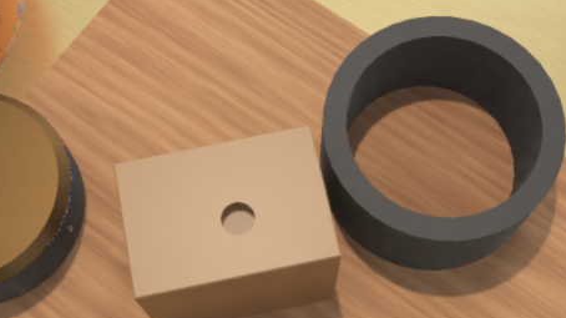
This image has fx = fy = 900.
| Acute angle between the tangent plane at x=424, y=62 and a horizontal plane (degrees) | 90 |
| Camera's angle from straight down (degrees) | 20 |
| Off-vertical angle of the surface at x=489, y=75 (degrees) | 0 |
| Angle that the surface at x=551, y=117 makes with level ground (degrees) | 0 |
